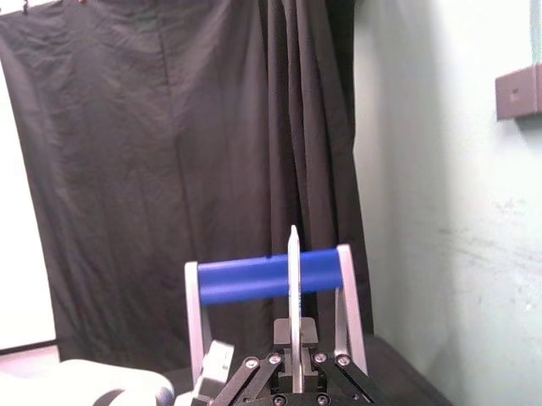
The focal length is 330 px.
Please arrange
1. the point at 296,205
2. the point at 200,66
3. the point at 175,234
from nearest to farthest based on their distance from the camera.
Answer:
1. the point at 296,205
2. the point at 200,66
3. the point at 175,234

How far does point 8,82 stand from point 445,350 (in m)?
1.922

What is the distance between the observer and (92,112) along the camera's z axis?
4.336 feet

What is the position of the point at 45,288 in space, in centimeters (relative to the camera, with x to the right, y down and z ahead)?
(-100.3, 34.9, 144.6)

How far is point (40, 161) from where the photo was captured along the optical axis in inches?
55.05

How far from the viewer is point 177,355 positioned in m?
1.378

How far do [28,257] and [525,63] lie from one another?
70.53 inches

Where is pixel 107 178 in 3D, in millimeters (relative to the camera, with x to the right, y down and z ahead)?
(-678, -120, 1345)

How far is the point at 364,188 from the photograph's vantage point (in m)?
1.403

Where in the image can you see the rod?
(294, 295)

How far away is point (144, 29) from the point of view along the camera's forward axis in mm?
1247

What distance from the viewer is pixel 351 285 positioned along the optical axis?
1.967 ft

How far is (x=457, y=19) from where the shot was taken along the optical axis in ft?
2.606

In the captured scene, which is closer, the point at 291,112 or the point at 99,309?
the point at 291,112

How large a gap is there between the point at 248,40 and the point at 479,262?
1.024m

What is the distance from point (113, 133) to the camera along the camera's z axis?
1.316m

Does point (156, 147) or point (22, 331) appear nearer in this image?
point (156, 147)

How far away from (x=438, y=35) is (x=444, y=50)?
0.048 metres
